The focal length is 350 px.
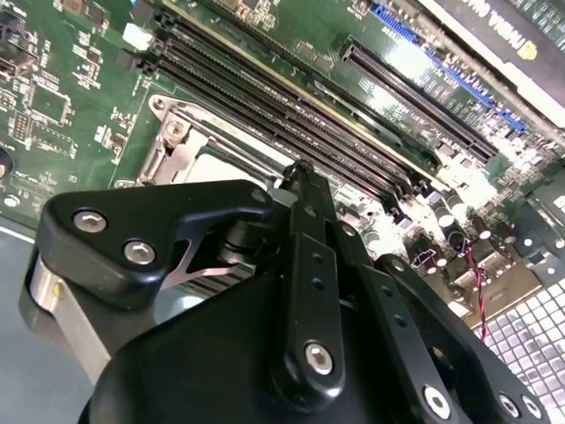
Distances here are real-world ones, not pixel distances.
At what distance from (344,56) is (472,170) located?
97 mm

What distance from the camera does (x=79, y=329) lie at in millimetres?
70

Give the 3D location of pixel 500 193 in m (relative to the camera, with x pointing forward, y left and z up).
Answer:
(0.192, -0.121, 0.009)

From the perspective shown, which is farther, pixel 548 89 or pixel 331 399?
pixel 548 89

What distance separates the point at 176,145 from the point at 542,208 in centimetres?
19.4

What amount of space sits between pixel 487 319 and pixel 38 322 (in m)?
0.217

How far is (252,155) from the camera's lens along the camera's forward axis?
178 mm

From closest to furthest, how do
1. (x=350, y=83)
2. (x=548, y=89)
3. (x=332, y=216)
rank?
(x=548, y=89) < (x=332, y=216) < (x=350, y=83)

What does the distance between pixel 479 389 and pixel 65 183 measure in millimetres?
211

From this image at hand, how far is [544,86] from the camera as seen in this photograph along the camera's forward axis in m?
0.088

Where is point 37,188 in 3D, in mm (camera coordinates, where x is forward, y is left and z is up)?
(198, 140, 12)

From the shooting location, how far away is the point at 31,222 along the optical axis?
0.700 feet

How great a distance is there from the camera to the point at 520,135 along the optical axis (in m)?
0.171

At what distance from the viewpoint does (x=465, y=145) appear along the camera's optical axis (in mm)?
163

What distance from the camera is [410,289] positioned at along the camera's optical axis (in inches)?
4.30

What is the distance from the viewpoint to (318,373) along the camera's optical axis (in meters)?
0.062

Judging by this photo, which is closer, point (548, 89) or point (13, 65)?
point (548, 89)

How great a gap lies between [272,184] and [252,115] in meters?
0.038

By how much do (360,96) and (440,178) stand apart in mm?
53

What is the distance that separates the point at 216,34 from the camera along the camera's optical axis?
11.7cm

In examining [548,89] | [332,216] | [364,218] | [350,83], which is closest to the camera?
[548,89]

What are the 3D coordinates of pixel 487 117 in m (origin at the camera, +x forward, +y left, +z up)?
(0.166, -0.099, 0.044)
